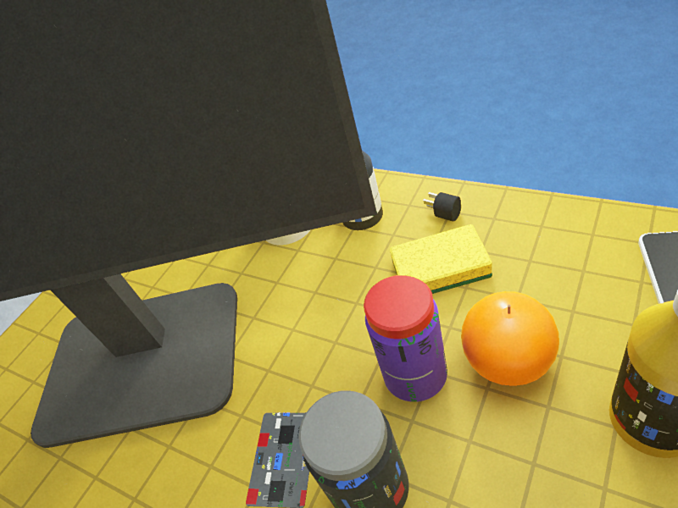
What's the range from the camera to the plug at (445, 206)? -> Approx. 62.4 cm
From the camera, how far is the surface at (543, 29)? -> Approx. 235.9 cm
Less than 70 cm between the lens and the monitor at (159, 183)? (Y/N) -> Y
